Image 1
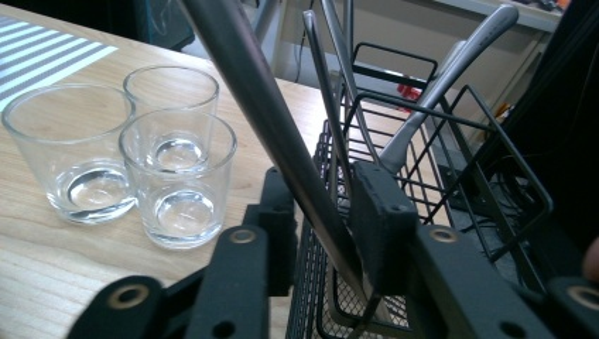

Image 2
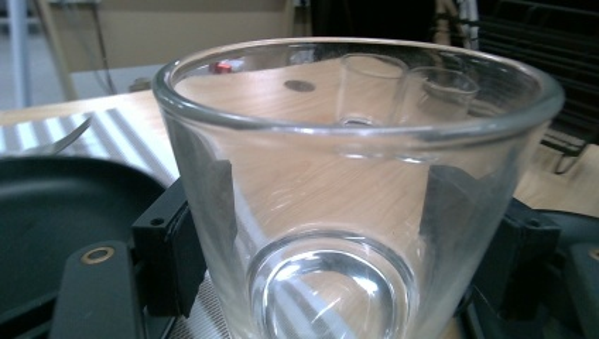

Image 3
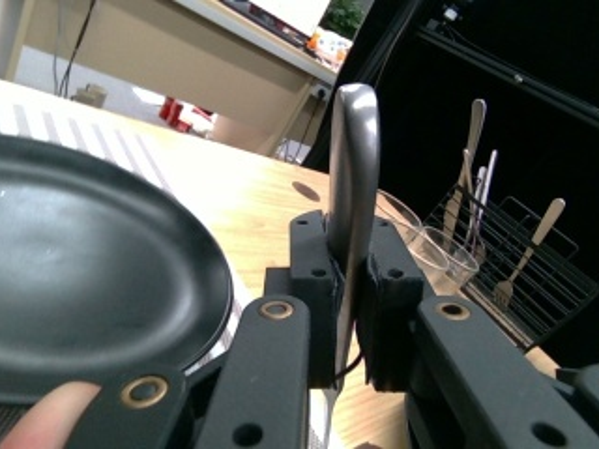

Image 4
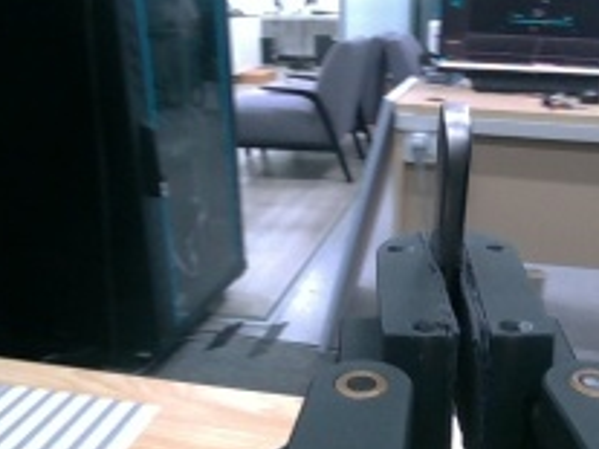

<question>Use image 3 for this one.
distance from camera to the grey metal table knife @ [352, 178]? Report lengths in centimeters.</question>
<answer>8.1</answer>
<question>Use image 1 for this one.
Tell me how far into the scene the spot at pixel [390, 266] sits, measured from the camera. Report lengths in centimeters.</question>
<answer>7.5</answer>
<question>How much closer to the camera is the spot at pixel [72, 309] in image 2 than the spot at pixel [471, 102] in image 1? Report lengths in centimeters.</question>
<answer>170.9</answer>
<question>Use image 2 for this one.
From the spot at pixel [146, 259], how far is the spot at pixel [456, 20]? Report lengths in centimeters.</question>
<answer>41.3</answer>
